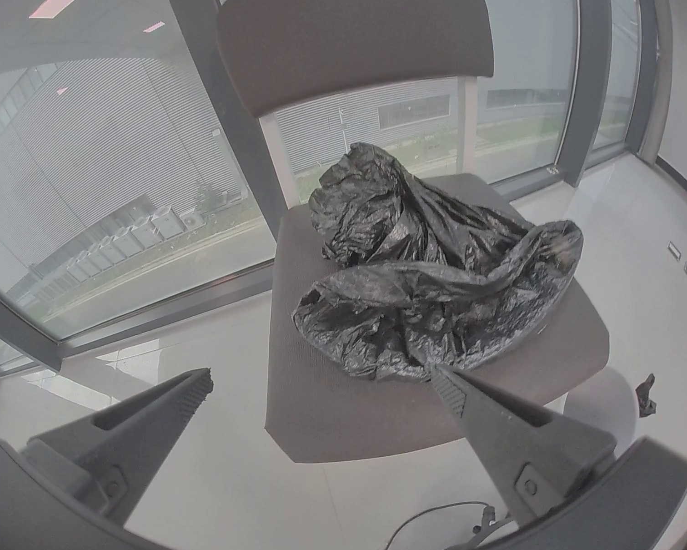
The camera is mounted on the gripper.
the surface at (419, 293) z distance from camera: 20.0cm.
the surface at (289, 230) z-depth: 34.8cm.
farther from lens, the surface at (522, 255) or the surface at (191, 307): The surface at (191, 307).
camera range to the surface at (467, 349): 17.7cm.
Euclidean the surface at (289, 230)–the surface at (419, 293): 22.5cm.
the surface at (522, 255) distance from the surface at (467, 349): 11.8cm.
the surface at (243, 256) camera distance: 74.4cm.
